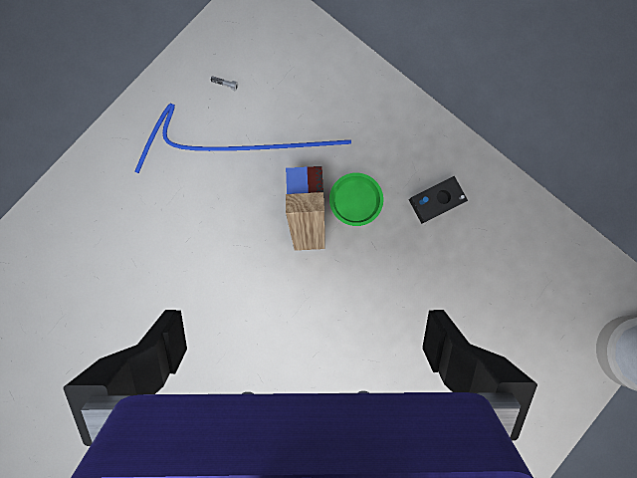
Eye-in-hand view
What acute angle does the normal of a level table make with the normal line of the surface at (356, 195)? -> About 0 deg
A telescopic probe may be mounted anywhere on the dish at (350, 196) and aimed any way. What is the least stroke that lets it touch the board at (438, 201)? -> About 36 mm
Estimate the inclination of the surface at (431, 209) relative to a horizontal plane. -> About 0 deg
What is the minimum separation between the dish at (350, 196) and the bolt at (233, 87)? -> About 189 mm
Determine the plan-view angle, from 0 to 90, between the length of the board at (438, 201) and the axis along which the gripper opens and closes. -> About 27 deg
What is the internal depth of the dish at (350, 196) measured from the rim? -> About 9 mm
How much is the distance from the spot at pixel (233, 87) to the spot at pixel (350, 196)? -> About 218 mm
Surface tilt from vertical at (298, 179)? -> About 90 deg
